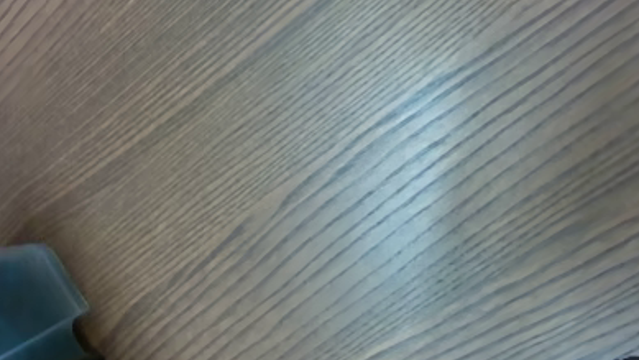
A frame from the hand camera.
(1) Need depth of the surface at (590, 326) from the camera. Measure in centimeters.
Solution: 31.2cm
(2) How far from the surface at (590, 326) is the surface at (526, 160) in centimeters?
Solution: 10.9cm
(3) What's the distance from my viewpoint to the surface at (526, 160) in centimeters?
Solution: 31.6cm
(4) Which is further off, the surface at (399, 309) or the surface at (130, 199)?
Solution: the surface at (130, 199)
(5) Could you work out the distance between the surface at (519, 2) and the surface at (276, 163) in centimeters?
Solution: 18.3cm
